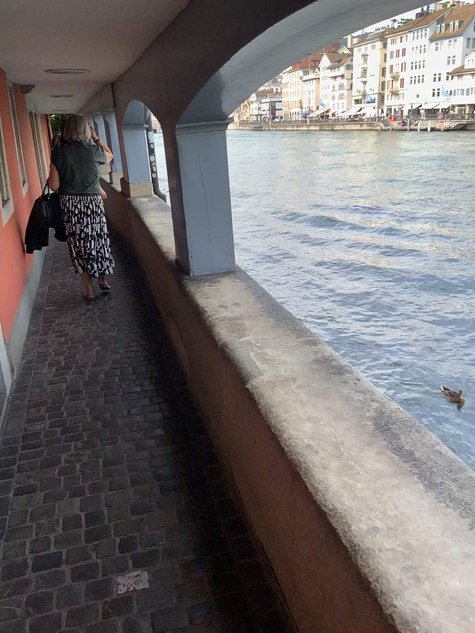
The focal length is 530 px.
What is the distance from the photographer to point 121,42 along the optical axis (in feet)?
9.94

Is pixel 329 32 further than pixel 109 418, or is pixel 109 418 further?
pixel 109 418

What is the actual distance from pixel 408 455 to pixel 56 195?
4095 millimetres

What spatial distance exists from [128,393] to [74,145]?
8.15ft

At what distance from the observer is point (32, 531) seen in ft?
6.78

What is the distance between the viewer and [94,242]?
483 centimetres

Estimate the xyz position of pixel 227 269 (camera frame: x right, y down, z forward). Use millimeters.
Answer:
(-53, -241, 3174)

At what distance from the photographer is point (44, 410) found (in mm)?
2979

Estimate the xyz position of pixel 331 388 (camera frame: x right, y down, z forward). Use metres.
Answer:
(0.32, 0.27, 1.80)

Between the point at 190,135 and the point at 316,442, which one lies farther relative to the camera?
the point at 190,135

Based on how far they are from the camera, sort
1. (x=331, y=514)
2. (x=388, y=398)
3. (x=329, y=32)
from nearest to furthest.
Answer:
(x=331, y=514) < (x=329, y=32) < (x=388, y=398)

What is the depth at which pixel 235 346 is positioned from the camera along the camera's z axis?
2.18 metres

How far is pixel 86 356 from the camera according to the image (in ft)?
12.1

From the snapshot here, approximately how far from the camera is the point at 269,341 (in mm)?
2193

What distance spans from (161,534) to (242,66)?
175 cm

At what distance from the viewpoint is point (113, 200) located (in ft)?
16.3

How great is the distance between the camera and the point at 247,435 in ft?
6.23

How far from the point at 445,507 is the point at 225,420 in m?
1.11

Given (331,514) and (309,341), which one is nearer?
(331,514)

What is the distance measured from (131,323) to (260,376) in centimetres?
255

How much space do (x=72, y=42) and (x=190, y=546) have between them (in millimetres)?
2734

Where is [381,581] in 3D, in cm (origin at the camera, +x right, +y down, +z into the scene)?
(29, 54, 105)

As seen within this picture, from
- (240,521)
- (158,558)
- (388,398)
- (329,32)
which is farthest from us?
(240,521)
